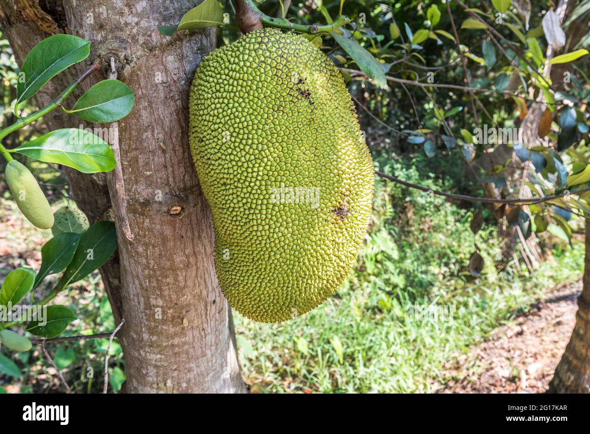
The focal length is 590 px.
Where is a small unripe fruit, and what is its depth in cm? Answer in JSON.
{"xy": [28, 195], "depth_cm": 69.2}
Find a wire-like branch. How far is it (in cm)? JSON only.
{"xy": [107, 356], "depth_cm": 87.1}
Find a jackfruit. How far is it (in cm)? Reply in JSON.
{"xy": [279, 172], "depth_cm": 85.2}
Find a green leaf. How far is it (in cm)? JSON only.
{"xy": [72, 150], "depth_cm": 75.1}
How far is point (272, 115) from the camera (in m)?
0.84
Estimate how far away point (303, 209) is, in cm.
87.6
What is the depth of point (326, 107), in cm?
88.0
